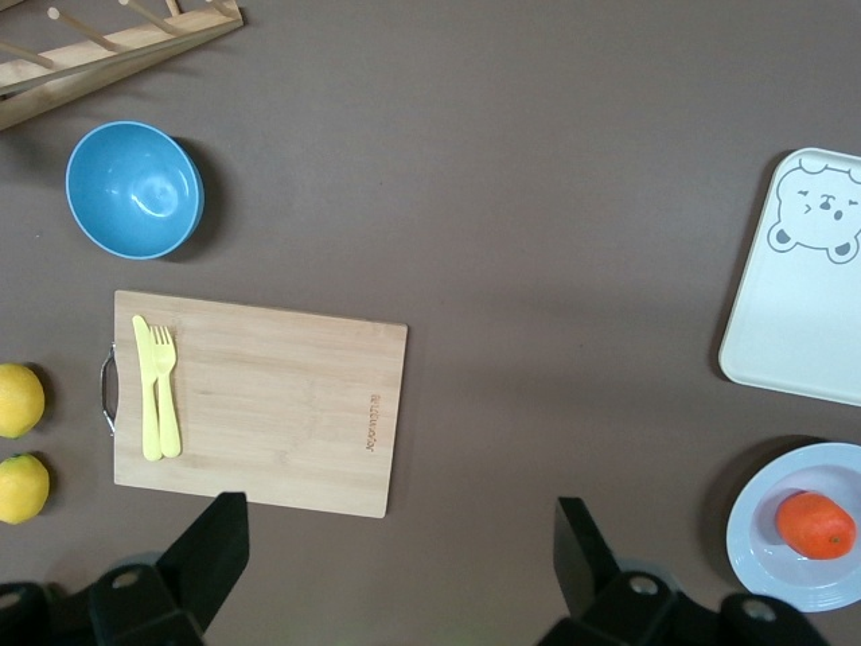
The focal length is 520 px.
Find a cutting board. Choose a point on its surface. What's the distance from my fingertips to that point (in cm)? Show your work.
Where the fingertips would meet: at (401, 526), depth ≈ 16.4 cm
Cutting board: at (271, 405), depth ≈ 60.3 cm
Ahead = object depth − fingertip depth = 60.3 − 16.4 = 43.9 cm
Right of the fingertips ≈ -17.9 cm
Down from the fingertips ≈ 2.7 cm
Total distance = √(ahead² + right² + down²) = √(43.9² + (-17.9)² + 2.7²) = 47.5 cm
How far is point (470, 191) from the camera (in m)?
0.569
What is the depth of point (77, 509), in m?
0.641
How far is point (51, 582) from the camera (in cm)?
66.0
